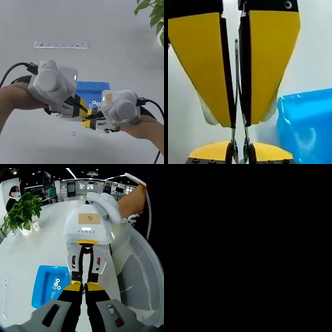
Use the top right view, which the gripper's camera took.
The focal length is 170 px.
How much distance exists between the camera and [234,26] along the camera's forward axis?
44.8 cm

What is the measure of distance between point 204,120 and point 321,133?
0.567ft

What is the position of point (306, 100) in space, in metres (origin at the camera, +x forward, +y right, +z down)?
(0.207, 0.075, 0.025)

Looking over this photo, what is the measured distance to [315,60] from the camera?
1.138 feet

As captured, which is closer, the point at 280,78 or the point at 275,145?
the point at 280,78

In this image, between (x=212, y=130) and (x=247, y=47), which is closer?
(x=247, y=47)

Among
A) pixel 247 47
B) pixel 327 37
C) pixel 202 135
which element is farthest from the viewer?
pixel 327 37

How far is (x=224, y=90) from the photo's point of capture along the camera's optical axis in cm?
6.1

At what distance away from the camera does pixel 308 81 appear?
0.980ft

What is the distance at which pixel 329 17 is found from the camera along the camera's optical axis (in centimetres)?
54.8

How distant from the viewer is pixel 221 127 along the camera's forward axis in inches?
8.87

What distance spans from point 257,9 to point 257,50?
0.050ft

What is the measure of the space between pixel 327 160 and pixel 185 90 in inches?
9.85

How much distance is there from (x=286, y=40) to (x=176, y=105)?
0.235 meters

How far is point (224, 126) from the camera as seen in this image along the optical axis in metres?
0.066

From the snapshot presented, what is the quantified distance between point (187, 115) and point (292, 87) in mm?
182

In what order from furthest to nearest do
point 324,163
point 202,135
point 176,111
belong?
point 176,111 → point 202,135 → point 324,163

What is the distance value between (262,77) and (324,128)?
0.673 ft

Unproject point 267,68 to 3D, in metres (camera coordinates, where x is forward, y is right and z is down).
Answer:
(0.062, 0.007, -0.005)

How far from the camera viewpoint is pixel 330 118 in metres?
0.234

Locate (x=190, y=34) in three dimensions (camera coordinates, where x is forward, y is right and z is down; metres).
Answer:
(0.054, -0.021, -0.017)

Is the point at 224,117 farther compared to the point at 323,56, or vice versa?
the point at 323,56

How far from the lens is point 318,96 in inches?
8.18
